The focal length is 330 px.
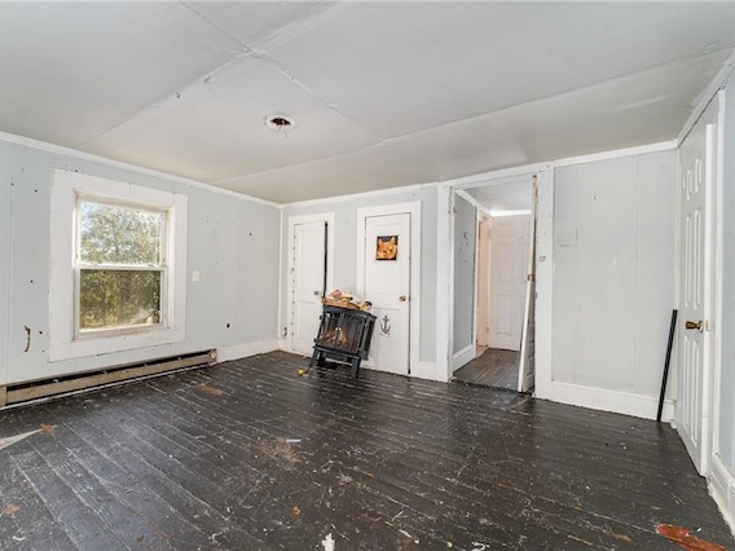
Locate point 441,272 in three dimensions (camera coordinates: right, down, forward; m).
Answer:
(0.90, -0.04, 4.09)

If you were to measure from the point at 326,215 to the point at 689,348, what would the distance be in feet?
13.6

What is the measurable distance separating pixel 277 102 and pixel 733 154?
2640 millimetres

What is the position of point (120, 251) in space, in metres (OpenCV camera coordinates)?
(-2.75, -0.27, 3.64)

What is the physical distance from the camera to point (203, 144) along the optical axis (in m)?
2.97

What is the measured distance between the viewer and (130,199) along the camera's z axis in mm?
3629

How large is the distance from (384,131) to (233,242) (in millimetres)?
3002

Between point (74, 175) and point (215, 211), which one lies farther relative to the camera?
point (215, 211)

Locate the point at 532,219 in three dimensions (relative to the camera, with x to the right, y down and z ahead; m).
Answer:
(1.74, -0.60, 3.55)

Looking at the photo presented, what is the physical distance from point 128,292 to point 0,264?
41.4 inches

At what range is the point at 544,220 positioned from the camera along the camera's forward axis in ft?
11.3

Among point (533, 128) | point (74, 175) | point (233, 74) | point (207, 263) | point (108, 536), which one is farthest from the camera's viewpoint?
point (207, 263)

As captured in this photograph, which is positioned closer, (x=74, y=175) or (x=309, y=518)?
(x=309, y=518)

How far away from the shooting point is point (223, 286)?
15.1ft

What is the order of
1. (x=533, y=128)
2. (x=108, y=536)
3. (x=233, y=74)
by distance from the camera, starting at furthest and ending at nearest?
1. (x=533, y=128)
2. (x=233, y=74)
3. (x=108, y=536)

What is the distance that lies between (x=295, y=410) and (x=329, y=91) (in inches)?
101

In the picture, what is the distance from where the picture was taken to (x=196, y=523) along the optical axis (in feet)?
5.23

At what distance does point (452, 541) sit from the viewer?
1.52 meters

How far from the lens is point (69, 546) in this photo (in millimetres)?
1431

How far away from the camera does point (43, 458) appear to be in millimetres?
2098

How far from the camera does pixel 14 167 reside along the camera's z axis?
114 inches

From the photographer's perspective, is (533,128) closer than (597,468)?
No

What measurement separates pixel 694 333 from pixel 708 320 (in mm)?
418
